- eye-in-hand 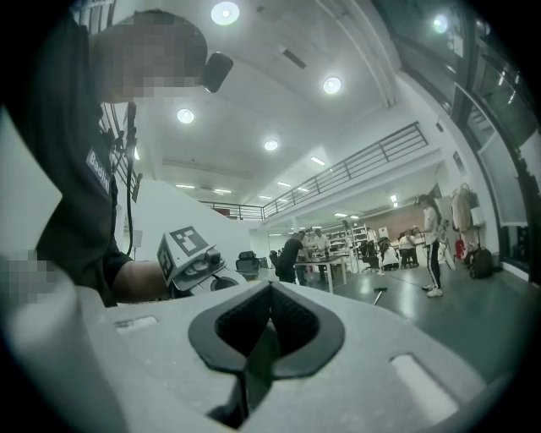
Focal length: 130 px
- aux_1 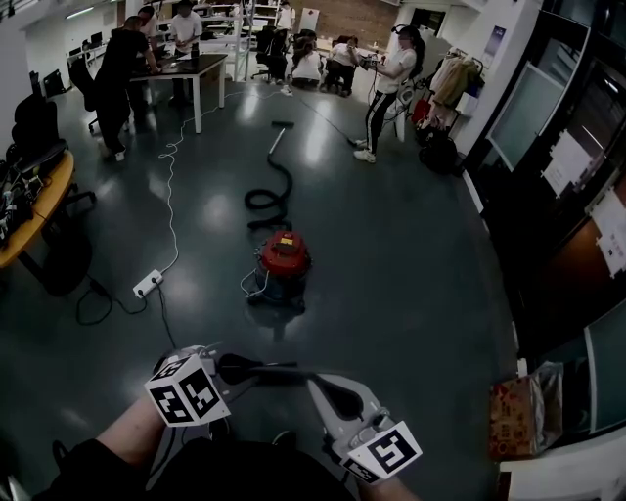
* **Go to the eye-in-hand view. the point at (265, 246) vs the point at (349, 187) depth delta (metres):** 3.85
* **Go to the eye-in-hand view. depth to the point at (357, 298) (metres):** 1.72
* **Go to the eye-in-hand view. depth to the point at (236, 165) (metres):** 6.01
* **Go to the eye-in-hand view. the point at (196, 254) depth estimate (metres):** 0.18
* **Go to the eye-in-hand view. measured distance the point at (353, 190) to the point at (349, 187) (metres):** 0.16
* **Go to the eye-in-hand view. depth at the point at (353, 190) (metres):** 3.34
